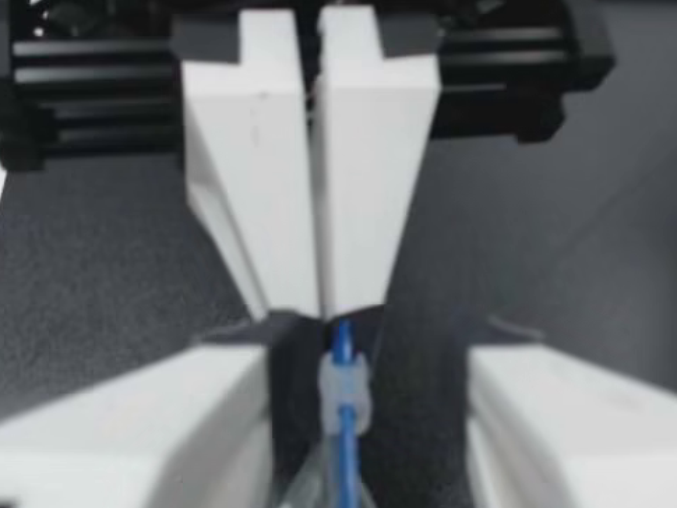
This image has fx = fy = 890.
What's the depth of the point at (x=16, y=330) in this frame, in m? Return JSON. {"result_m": 0.33}
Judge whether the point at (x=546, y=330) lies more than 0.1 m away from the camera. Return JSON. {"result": true}
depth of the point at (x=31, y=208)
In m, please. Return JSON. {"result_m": 0.37}
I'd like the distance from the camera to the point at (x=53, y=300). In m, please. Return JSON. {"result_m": 0.34}
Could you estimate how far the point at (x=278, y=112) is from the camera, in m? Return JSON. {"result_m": 0.16}
